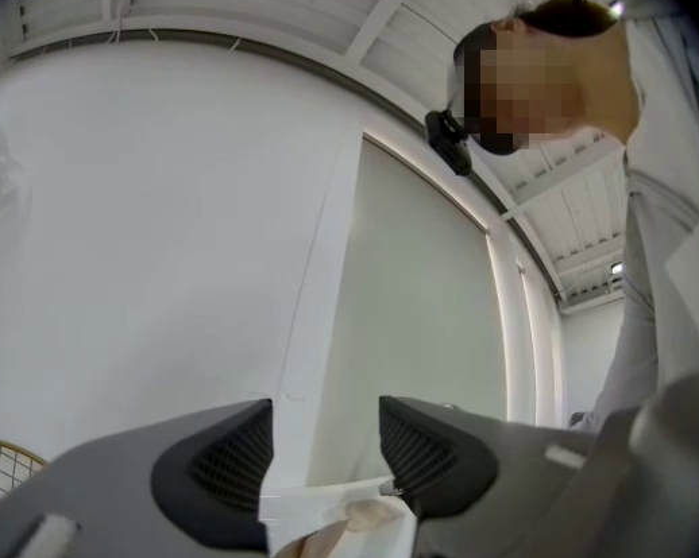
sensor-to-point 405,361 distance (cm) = 74.9
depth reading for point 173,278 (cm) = 33.2
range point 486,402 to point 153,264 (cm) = 162.2
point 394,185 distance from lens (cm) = 125.1
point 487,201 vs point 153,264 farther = point 487,201
